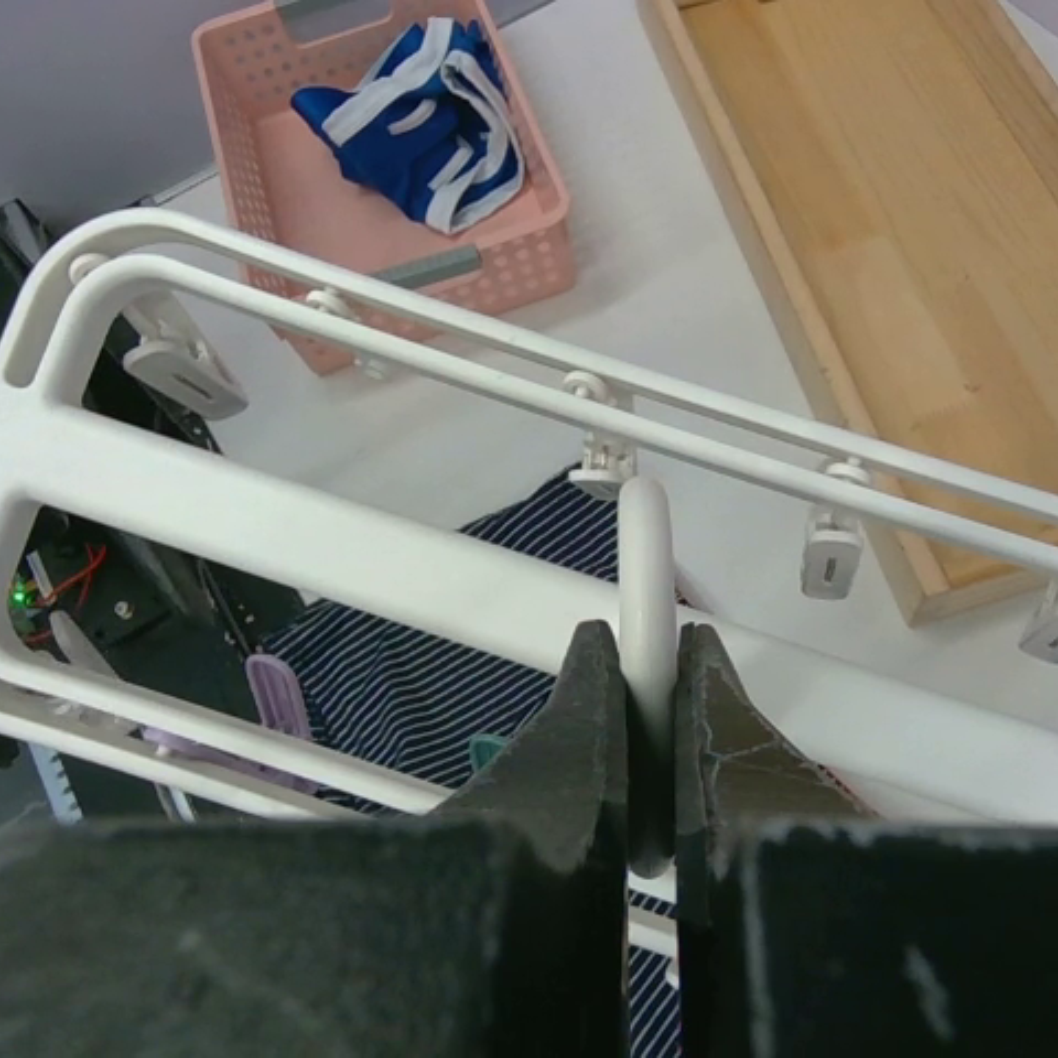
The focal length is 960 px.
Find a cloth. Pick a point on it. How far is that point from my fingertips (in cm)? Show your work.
Where the fingertips would meet: at (655, 640), depth ≈ 15.0 cm
Cloth: at (413, 131), depth ≈ 66.7 cm
Forward = object depth - fingertip depth = 66.7 - 15.0 = 51.7 cm
Right of the fingertips ≈ -17.6 cm
Down from the fingertips ≈ -29.9 cm
Distance = √(forward² + right² + down²) = √(51.7² + (-17.6)² + (-29.9)²) = 62.3 cm
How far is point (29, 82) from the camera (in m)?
0.693
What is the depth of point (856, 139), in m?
0.707
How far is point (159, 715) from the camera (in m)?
0.229
